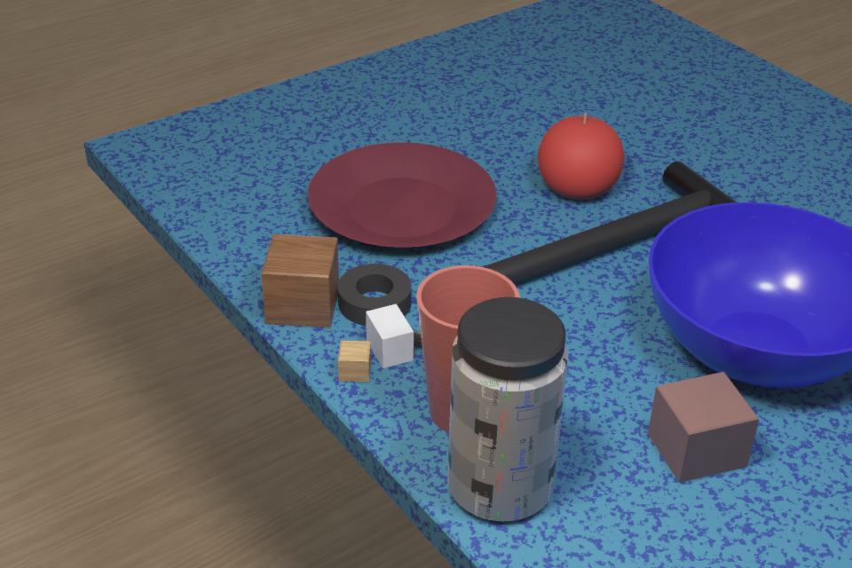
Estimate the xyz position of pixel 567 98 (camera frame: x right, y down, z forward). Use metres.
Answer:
(0.154, -0.201, 1.341)

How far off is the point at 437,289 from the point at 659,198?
1.195 feet

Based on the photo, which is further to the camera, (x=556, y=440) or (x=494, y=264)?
(x=494, y=264)

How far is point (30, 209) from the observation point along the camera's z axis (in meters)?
2.24

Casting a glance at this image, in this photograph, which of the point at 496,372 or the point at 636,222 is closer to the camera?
the point at 496,372

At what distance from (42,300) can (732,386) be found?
1.42 meters

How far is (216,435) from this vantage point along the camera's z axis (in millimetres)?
1792

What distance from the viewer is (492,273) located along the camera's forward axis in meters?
0.91

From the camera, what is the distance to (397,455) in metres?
0.91

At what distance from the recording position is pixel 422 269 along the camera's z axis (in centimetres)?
109.5

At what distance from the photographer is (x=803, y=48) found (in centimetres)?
278.6

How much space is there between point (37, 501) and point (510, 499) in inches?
40.82

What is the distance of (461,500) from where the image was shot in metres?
0.86

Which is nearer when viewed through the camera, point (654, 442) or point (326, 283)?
point (654, 442)

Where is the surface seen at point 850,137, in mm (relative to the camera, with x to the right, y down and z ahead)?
(442, -153, 1286)

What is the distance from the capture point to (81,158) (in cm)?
237.6

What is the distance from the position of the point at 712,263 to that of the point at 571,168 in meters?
0.16
